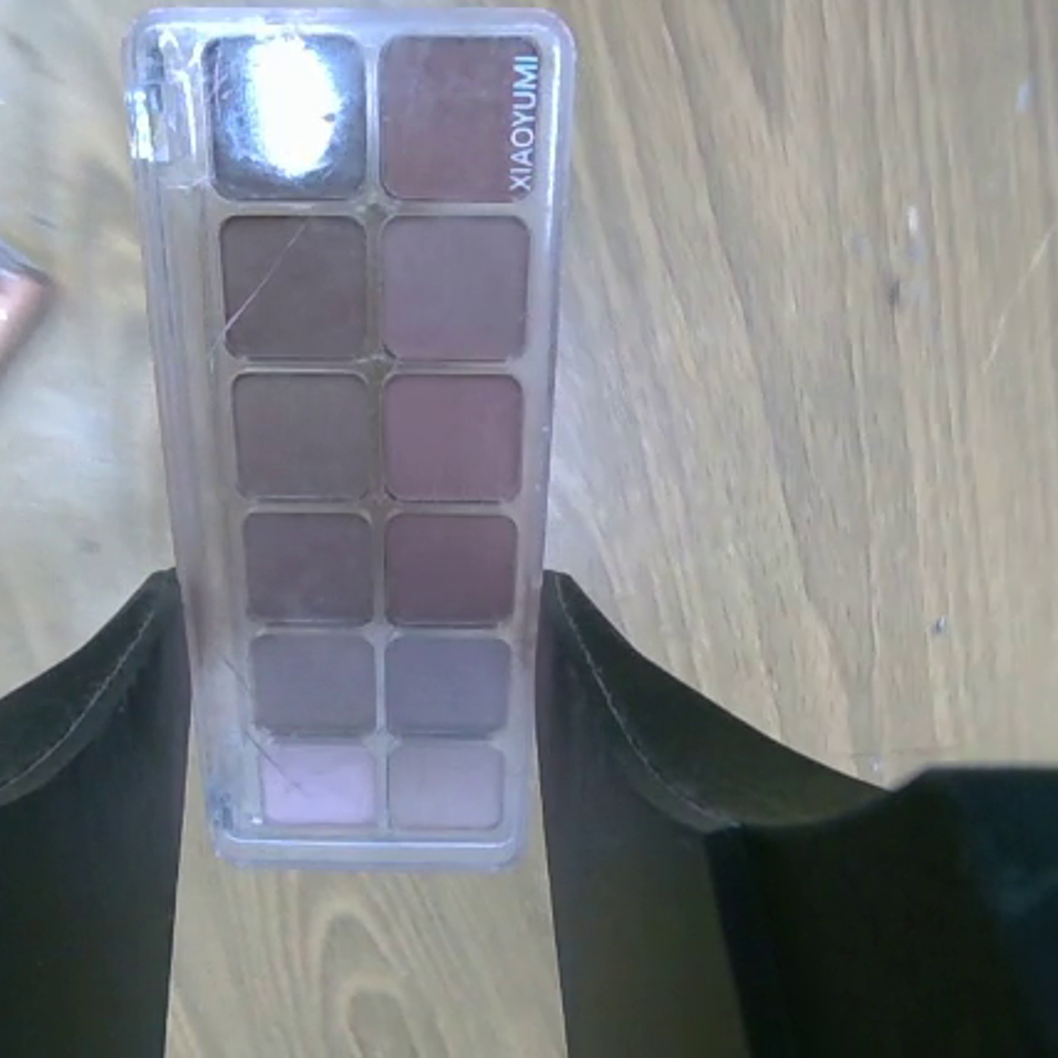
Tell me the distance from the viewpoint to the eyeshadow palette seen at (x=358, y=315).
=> 4.9 in
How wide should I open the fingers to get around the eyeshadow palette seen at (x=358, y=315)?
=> 2.0 in
